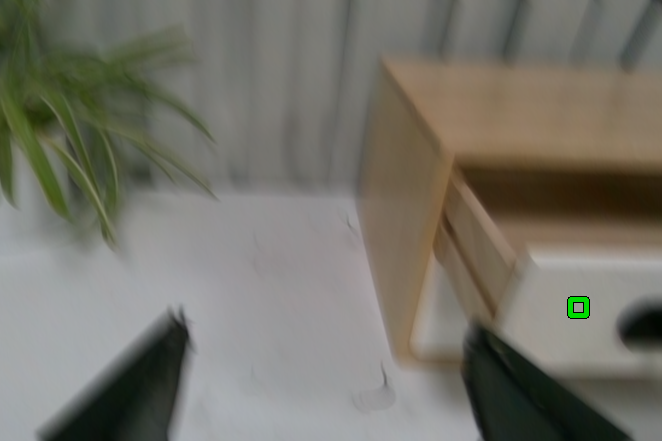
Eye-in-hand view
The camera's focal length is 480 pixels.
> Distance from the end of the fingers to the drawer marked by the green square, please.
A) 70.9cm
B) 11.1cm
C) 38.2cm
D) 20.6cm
D
